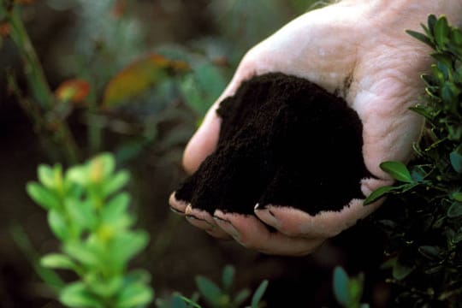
Along its longest axis, how long is the reddish brown leaf at (139, 78)?
A: 2.3cm B: 6.0cm C: 3.7cm D: 9.6cm
B
Which has the lower depth value, the green leaf at (57, 262) or the reddish brown leaf at (139, 78)?
A: the reddish brown leaf B: the green leaf
B
